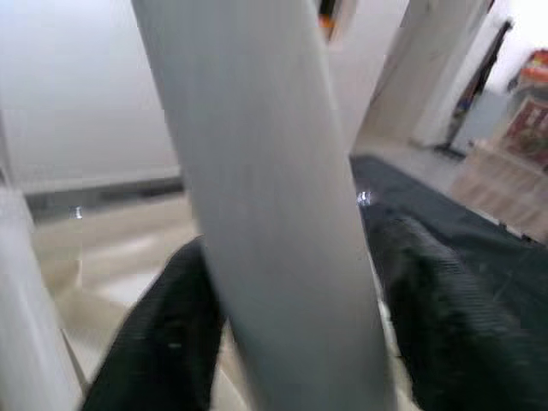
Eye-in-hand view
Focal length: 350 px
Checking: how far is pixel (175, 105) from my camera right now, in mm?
65mm

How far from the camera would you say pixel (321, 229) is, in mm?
65mm

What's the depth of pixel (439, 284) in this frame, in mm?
62mm

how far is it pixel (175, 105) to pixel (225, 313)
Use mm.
43mm

